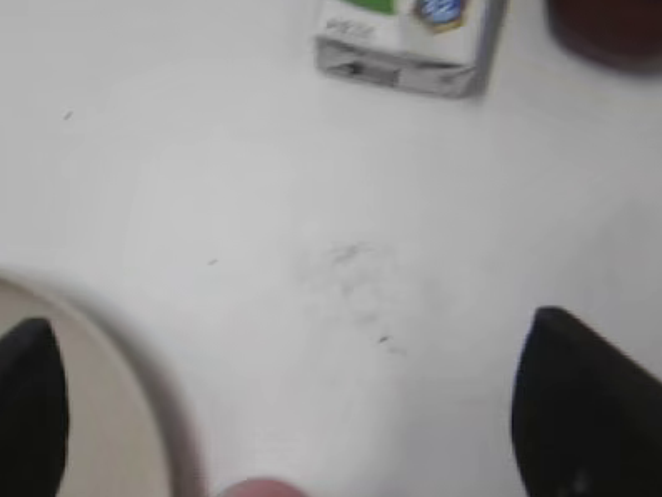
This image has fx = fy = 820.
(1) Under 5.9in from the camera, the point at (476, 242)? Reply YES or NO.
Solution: NO
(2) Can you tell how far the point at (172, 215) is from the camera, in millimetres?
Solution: 345mm
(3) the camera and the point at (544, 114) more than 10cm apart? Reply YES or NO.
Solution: YES
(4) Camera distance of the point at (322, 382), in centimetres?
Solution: 33.6cm
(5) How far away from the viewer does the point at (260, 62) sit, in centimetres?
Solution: 34.8cm
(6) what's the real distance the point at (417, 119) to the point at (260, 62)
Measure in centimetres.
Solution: 7.2cm
